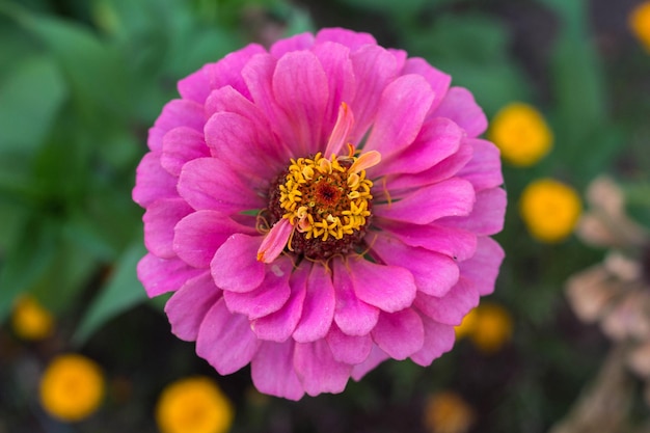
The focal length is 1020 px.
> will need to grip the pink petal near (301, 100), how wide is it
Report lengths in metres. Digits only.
0.012
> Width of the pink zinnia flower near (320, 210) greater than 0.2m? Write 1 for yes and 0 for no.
0
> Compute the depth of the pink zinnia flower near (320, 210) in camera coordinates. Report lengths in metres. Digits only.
0.232
